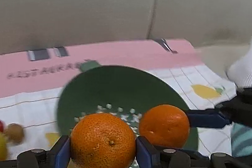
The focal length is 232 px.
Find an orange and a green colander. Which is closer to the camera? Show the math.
Orange: pixel (103, 145), depth ≈ 12.5 cm
Green colander: pixel (123, 81), depth ≈ 36.4 cm
Comparison: 12.5 < 36.4
Closer to the camera: orange
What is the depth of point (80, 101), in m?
0.338
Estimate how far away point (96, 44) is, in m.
0.523
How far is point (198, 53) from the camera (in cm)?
57.8
